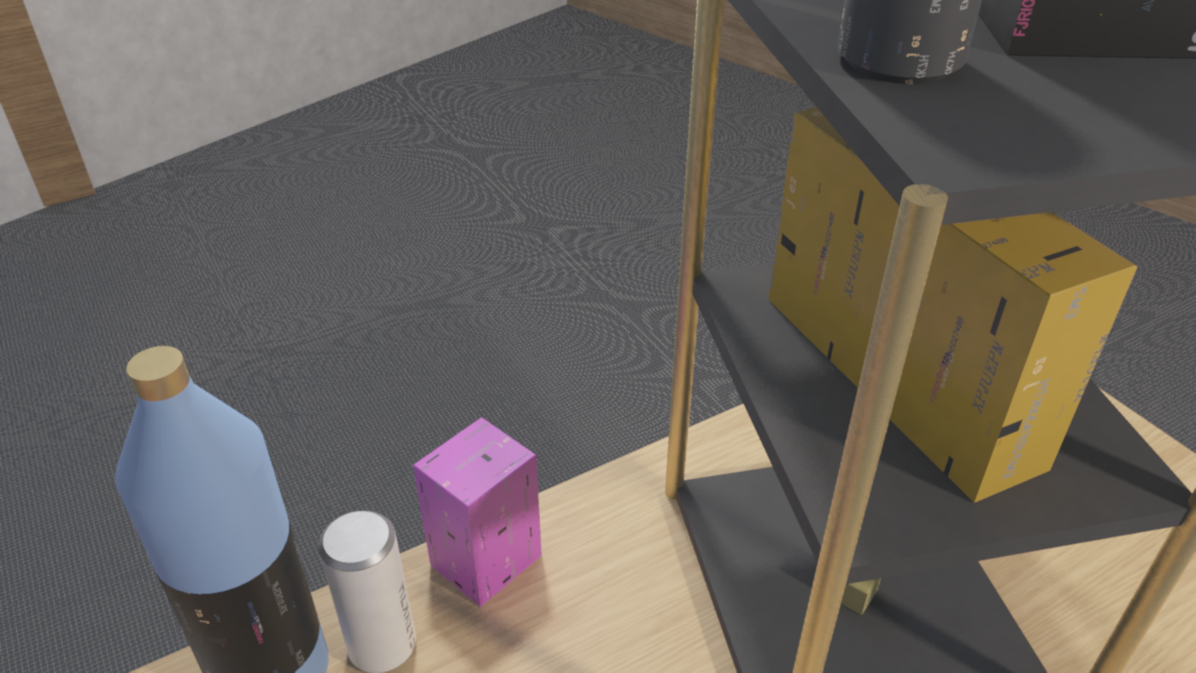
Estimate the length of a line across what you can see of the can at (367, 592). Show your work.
Real size ~ 5.0 cm
Endpoints: (333, 601), (405, 583)
Size in the image = sqrt((405 - 333)**2 + (601 - 583)**2) = 74 px
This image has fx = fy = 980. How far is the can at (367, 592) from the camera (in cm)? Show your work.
Depth = focal length * real size / size in the image = 980 * 5.0 / 74 = 66.2 cm
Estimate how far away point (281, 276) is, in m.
2.65
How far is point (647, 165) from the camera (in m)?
3.12
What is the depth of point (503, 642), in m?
0.77
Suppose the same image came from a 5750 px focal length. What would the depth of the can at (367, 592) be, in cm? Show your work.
Depth = focal length * real size / size in the image = 5750 * 5.0 / 74 = 388.5 cm
